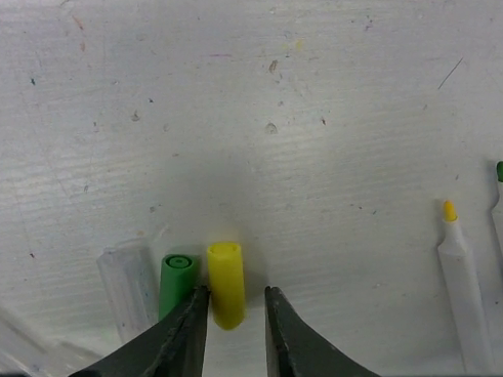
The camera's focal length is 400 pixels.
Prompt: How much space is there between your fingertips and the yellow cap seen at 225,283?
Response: approximately 1.0 cm

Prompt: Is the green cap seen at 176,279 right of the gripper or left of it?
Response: left

